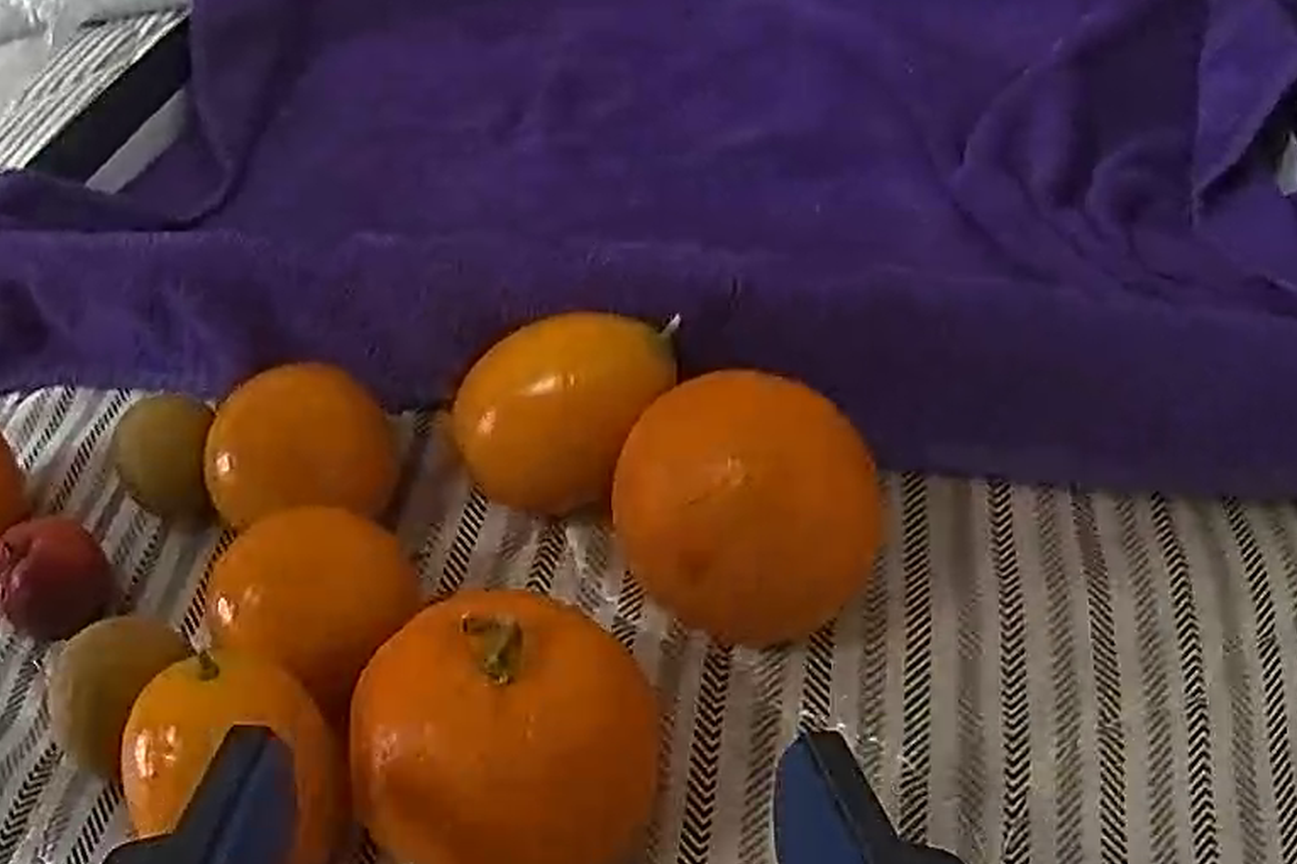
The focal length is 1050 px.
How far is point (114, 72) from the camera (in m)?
0.374
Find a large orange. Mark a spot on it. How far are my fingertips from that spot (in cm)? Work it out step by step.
Where the fingertips would meet: pixel (538, 775), depth ~ 12.9 cm
Large orange: pixel (742, 481), depth ~ 14.2 cm
Forward = object depth - fingertip depth = 14.2 - 12.9 = 1.3 cm
Right of the fingertips ~ 2.8 cm
Down from the fingertips ~ -3.7 cm
Distance = sqrt(forward**2 + right**2 + down**2) = sqrt(1.3**2 + 2.8**2 + (-3.7)**2) = 4.8 cm
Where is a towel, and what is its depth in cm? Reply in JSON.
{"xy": [938, 160], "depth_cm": 22.7}
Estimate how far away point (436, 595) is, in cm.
18.0
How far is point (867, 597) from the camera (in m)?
0.165
